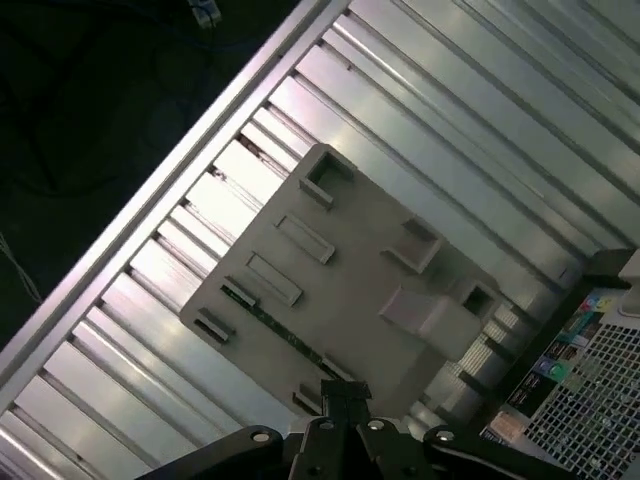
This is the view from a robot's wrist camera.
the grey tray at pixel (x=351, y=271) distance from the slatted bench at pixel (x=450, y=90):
0.198 m
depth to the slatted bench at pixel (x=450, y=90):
0.376 m
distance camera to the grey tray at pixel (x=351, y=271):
0.358 m
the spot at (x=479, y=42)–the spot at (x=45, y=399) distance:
0.523 m
